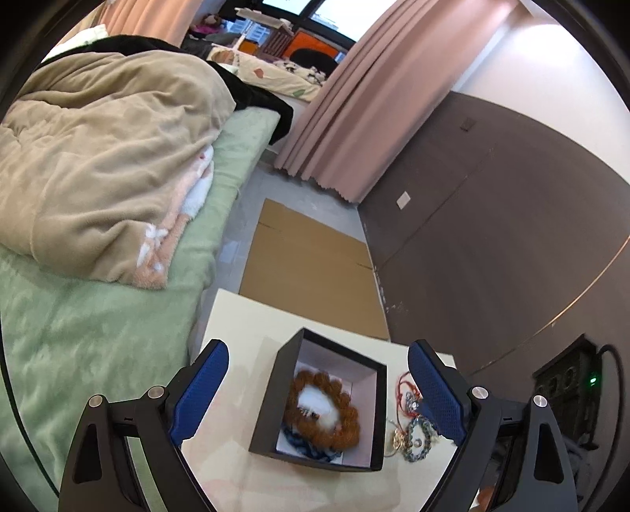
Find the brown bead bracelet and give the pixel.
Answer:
[325, 410]

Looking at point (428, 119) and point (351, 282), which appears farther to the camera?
point (428, 119)

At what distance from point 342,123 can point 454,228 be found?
2.968 feet

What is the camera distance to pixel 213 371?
3.59 inches

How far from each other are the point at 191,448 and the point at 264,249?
2.971 ft

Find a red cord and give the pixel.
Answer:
(403,388)

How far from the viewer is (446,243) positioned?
3.040ft

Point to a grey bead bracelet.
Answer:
(419, 433)

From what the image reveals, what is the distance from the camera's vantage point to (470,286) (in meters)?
0.760

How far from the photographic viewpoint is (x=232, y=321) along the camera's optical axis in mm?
241

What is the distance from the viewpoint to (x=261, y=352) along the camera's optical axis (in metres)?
0.237

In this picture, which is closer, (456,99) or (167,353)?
(167,353)

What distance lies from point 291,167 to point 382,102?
28.39 inches

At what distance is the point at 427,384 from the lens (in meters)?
0.084

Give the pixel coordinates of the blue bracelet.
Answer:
(307, 445)

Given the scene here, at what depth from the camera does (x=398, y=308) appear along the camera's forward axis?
1072 millimetres

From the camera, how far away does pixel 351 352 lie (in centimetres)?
23.1

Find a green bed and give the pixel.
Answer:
[99, 315]

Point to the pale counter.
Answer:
(236, 327)

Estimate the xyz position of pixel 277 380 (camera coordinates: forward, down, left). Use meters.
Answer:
(0.198, 0.094, 0.035)

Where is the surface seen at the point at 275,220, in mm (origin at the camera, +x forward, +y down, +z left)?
(1172, -266, 204)

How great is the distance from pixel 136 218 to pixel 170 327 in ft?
0.412

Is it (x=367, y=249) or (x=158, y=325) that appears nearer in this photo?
(x=158, y=325)
